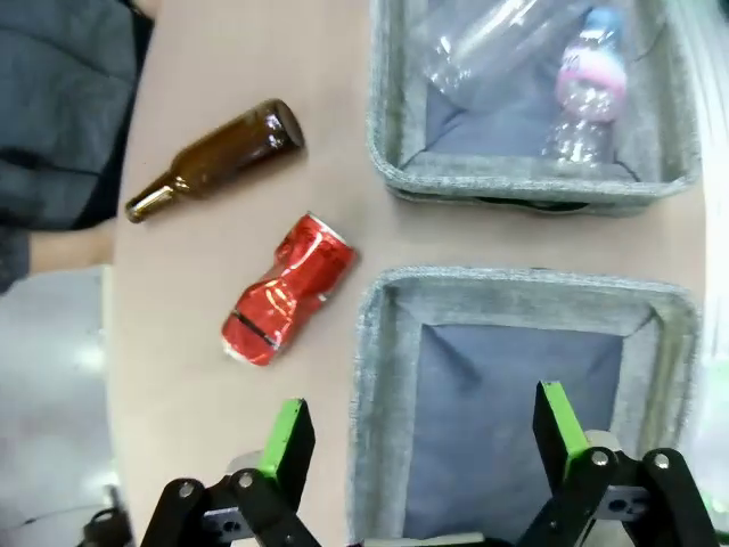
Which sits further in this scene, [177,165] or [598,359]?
[177,165]

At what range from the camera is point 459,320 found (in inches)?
12.08

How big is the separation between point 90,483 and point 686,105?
94.55 inches

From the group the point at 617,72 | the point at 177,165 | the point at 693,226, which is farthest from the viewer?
the point at 177,165

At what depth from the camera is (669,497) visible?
7.0 cm

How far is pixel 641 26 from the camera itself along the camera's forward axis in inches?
9.28

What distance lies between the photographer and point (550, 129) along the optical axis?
0.913ft

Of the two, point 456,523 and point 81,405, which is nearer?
point 456,523

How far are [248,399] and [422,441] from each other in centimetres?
16.2

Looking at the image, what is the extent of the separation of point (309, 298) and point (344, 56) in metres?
0.223

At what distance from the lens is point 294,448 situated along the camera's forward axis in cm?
12.1

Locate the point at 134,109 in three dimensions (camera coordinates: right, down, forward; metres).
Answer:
(-0.284, -0.220, 0.400)

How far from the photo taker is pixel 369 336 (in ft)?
0.826

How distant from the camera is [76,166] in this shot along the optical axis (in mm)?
396

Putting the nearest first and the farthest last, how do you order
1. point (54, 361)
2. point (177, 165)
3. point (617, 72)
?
point (617, 72), point (177, 165), point (54, 361)

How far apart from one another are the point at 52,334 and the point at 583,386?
85.89 inches

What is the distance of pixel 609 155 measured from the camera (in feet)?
0.799

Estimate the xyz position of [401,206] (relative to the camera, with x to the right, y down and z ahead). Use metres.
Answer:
(0.023, -0.071, 0.325)

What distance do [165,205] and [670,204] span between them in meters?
0.454

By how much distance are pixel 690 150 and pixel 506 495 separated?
295 millimetres

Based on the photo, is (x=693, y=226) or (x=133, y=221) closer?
(x=693, y=226)

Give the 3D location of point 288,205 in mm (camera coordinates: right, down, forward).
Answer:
(-73, -77, 347)

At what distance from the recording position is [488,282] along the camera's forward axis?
0.234 metres
